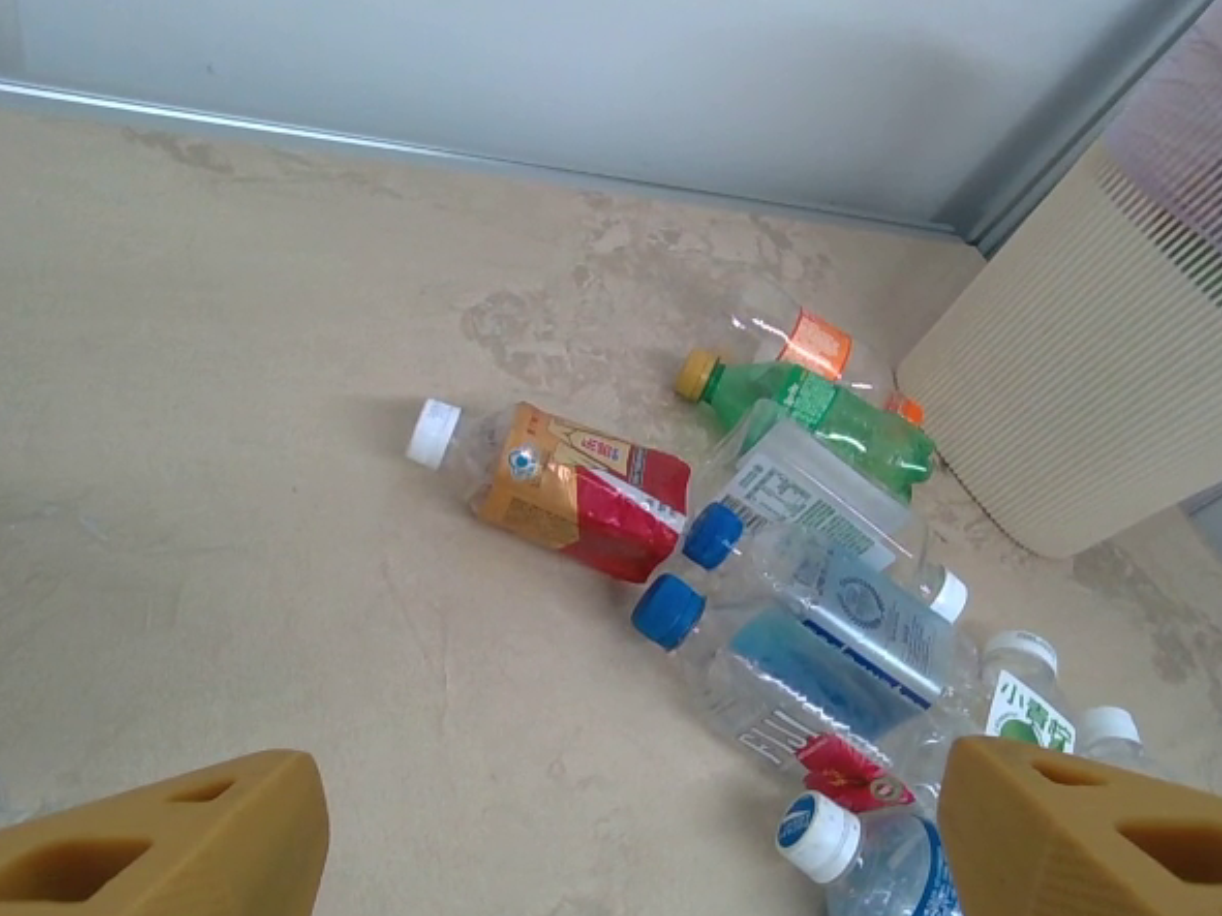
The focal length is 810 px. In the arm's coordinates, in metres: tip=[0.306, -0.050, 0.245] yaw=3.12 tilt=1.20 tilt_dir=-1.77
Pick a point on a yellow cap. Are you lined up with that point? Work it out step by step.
Yellow cap: at (697, 375)
Where the gripper would land, going straight down: below the picture
Gap right in the picture ~ 0.141 m
Gap up in the picture ~ 0.333 m
Picture right, in the arm's axes = (cos(yaw), sin(yaw)) = (cos(3.12), sin(3.12)) = (-1.000, 0.022)
Picture up, in the arm's axes = (-sin(yaw), cos(yaw)) = (-0.022, -1.000)
Move = gap right * picture right + gap up * picture up = 0.141 * (-1.000, 0.022) + 0.333 * (-0.022, -1.000) = (-0.148, -0.330) m
New position = tip + move = (0.306, -0.050) + (-0.148, -0.330) = (0.158, -0.380) m
Distance to move = sqrt((-0.148)**2 + (-0.330)**2) = 0.362 m
Lined up (within 0.02 m)? 0.362 >= 0.02, so no
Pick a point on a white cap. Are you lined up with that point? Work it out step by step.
White cap: at (435, 433)
Where the gripper would land, going straight down: below the picture
Gap right in the picture ~ -0.007 m
Gap up in the picture ~ 0.214 m
Picture right, in the arm's axes = (cos(yaw), sin(yaw)) = (cos(3.12), sin(3.12)) = (-1.000, 0.022)
Picture up, in the arm's axes = (-sin(yaw), cos(yaw)) = (-0.022, -1.000)
Move = gap right * picture right + gap up * picture up = -0.007 * (-1.000, 0.022) + 0.214 * (-0.022, -1.000) = (0.002, -0.214) m
New position = tip + move = (0.306, -0.050) + (0.002, -0.214) = (0.308, -0.264) m
Distance to move = sqrt(0.002**2 + (-0.214)**2) = 0.214 m
Lined up (within 0.02 m)? 0.214 >= 0.02, so no
